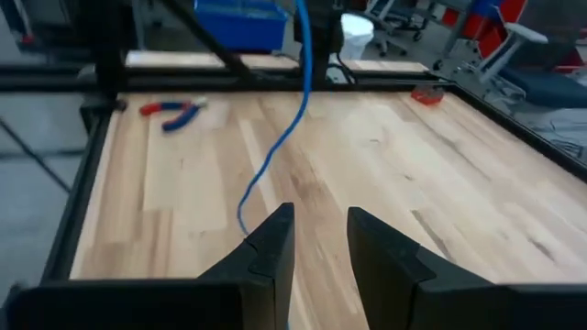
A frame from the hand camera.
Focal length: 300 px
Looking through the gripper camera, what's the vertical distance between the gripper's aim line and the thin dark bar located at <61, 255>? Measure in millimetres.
Down: 112mm

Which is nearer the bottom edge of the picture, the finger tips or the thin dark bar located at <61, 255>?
The thin dark bar located at <61, 255>

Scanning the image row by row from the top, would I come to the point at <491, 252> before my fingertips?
No

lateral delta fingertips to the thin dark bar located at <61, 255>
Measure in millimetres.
Left: 220mm

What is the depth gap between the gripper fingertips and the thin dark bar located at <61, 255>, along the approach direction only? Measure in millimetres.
About 123mm

